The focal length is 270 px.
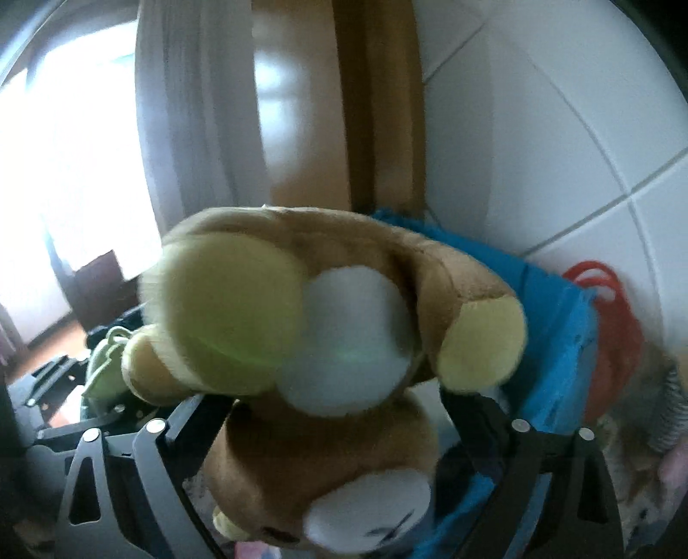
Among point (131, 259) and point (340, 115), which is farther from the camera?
point (131, 259)

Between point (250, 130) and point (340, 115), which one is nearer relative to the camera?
point (340, 115)

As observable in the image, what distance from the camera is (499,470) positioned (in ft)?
0.167

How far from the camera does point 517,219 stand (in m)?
0.385

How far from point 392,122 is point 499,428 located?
1.565 ft

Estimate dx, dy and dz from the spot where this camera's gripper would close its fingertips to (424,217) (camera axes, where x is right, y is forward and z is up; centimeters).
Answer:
(18.1, 40.0, 19.0)

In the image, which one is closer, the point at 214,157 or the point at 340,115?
the point at 340,115

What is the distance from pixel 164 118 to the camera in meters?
0.727

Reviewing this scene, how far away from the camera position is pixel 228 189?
1087 millimetres

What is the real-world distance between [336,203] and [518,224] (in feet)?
1.149

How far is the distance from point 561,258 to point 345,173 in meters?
0.436

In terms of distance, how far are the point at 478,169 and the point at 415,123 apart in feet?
0.476

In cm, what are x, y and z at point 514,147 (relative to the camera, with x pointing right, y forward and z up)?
(29.9, 32.8, 24.2)

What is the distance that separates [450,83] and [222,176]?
1027 millimetres

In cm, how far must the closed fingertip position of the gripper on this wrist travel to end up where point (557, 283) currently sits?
29.2

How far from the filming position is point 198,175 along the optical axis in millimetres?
957

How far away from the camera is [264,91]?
0.468 meters

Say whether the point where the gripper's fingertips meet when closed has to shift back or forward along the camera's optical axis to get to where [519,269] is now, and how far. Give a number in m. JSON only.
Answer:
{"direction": "forward", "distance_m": 0.152}

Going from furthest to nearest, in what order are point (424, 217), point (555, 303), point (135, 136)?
1. point (135, 136)
2. point (424, 217)
3. point (555, 303)

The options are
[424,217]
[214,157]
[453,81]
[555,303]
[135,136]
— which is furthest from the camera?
[214,157]

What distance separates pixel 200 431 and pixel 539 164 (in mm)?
517

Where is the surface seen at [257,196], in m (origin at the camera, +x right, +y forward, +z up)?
(-0.312, 0.942, 0.359)

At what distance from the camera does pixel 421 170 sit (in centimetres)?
47.0

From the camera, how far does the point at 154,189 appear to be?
82.5 centimetres

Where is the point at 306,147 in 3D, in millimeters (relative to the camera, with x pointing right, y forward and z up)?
(-63, 466, 280)

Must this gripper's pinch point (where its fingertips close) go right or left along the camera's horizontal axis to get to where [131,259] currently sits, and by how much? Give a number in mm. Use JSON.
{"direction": "left", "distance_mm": 1039}

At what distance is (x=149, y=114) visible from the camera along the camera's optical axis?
2.194 ft
